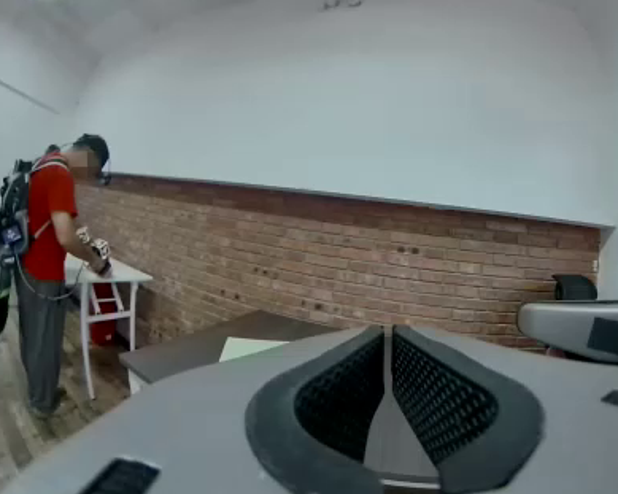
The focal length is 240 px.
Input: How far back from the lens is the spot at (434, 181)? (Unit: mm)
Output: ~949 millimeters.
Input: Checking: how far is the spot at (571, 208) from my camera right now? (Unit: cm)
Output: ~67.2 centimeters.
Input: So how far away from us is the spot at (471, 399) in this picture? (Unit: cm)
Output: ~5.9 centimeters.
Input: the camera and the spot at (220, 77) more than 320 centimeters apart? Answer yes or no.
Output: No.
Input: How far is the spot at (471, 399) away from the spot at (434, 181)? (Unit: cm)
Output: ~108.2 centimeters.
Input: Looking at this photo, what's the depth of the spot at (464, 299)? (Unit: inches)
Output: ~39.5 inches.
